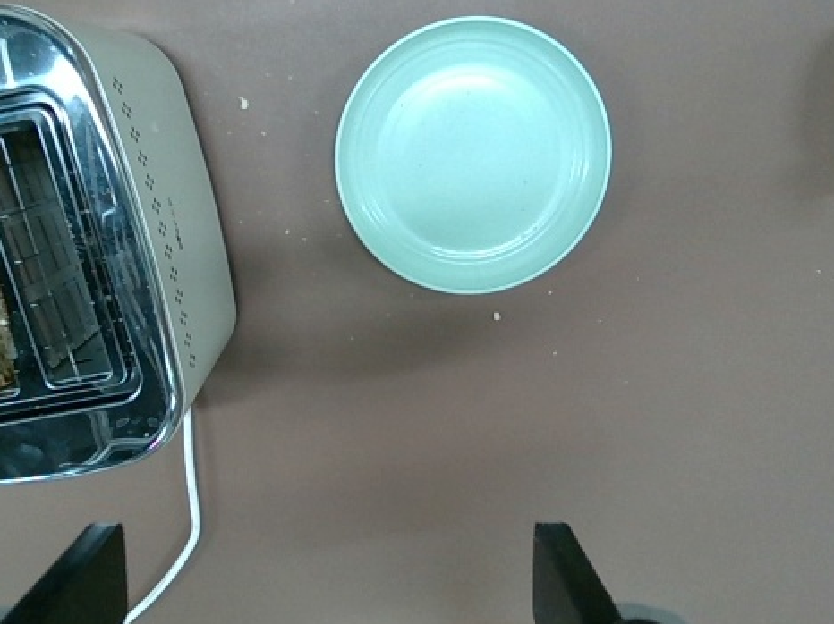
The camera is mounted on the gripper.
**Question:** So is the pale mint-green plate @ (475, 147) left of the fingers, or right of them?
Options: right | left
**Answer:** right

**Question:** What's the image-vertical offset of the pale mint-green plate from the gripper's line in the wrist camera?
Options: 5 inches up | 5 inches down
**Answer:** 5 inches up

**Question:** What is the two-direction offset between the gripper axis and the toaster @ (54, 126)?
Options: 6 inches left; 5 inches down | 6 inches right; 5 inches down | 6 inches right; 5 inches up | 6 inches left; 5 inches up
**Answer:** 6 inches left; 5 inches up

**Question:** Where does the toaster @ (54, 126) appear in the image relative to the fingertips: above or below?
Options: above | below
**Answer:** above

